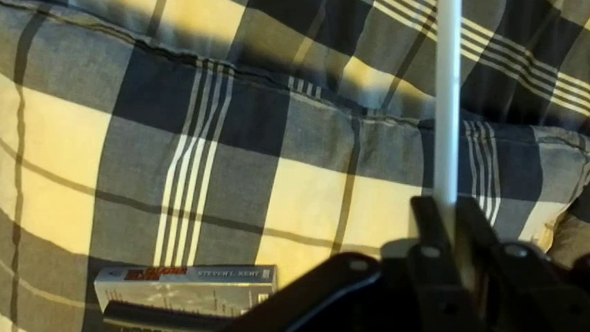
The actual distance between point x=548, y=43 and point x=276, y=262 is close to 16.6 inches.
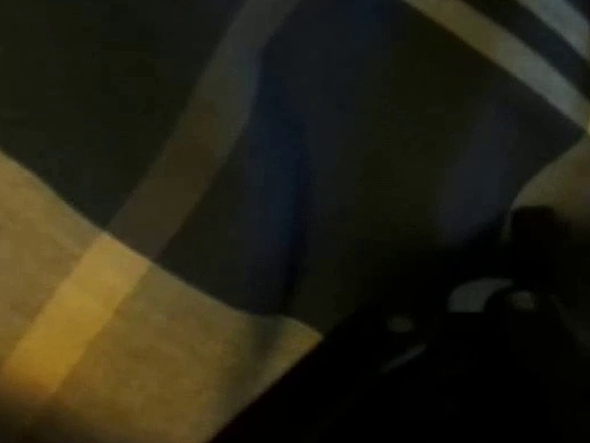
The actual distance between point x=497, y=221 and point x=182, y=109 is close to 2.3 inches.
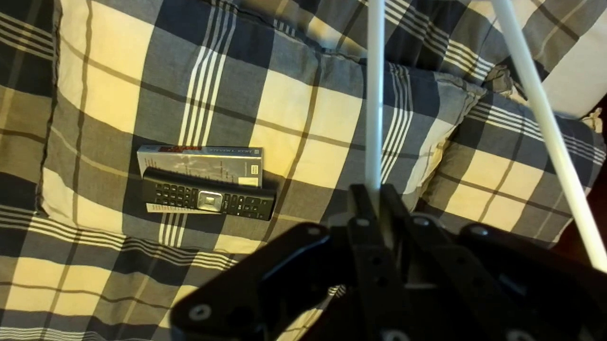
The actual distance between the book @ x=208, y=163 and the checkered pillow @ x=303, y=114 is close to 6.1 inches.
